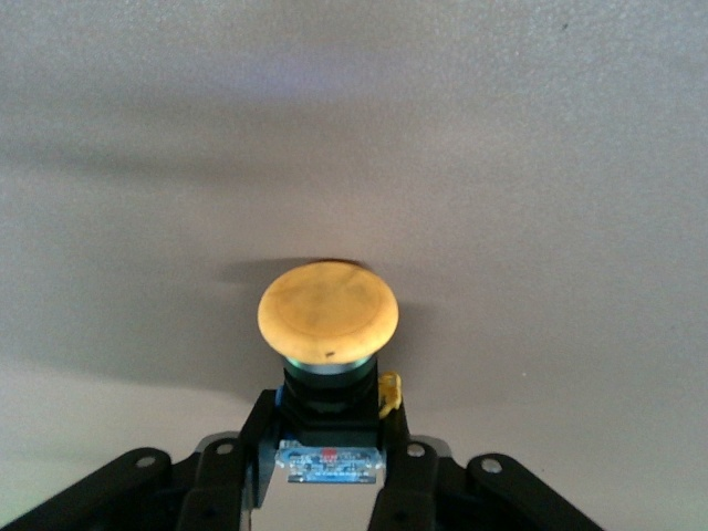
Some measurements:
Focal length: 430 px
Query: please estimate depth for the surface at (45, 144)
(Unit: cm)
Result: 11.2
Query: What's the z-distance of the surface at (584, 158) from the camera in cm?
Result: 11.2
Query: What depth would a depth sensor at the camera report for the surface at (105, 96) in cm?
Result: 10.5
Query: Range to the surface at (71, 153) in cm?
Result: 11.3
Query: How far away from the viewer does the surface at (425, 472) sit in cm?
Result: 10.6
